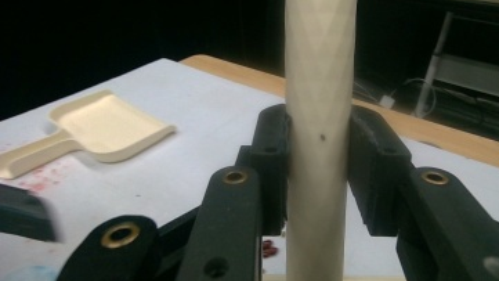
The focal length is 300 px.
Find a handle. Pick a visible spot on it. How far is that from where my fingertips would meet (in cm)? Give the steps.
Where the fingertips would meet: pixel (316, 139), depth: about 11.2 cm
Handle: pixel (39, 152), depth: about 35.5 cm
Ahead = object depth - fingertip depth = 35.5 - 11.2 = 24.3 cm
Right of the fingertips: about -31.1 cm
Down from the fingertips: about 3.1 cm
Distance = sqrt(ahead^2 + right^2 + down^2) = sqrt(24.3^2 + (-31.1)^2 + 3.1^2) = 39.6 cm
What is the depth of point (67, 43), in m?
1.110
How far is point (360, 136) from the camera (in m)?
0.086
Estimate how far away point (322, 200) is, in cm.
9.5
